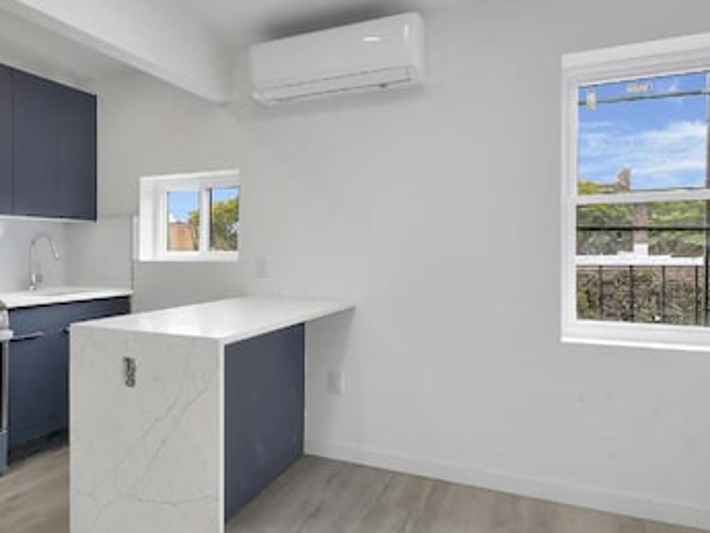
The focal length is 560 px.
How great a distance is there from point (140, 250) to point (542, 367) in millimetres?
2553

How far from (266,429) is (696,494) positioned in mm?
1871

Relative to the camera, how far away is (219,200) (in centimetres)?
367

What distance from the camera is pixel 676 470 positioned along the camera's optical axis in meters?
2.72

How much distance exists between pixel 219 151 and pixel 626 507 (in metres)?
2.78

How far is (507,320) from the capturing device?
2.92 meters

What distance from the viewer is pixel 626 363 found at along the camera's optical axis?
9.13 feet

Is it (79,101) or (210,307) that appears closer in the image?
(210,307)

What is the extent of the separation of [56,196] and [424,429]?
2667mm

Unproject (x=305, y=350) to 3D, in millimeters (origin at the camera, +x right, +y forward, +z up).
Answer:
(-312, 3255, -487)

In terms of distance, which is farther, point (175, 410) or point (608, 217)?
point (608, 217)

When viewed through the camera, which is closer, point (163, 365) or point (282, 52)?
point (163, 365)

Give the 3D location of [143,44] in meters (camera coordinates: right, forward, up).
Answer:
(-1.01, 2.48, 1.05)

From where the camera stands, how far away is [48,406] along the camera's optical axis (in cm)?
300

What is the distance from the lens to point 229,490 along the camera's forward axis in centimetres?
240

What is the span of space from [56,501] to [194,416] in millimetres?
1235

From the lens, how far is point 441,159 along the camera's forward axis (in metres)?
2.99

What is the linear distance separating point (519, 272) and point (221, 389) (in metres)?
1.70

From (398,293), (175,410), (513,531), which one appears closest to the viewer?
(175,410)

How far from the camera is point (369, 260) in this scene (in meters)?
3.12

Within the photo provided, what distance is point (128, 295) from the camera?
3.59 meters

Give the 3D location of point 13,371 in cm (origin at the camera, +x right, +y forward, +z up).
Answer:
(-185, 277, -57)

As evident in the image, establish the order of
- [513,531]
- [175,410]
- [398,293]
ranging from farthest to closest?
1. [398,293]
2. [513,531]
3. [175,410]
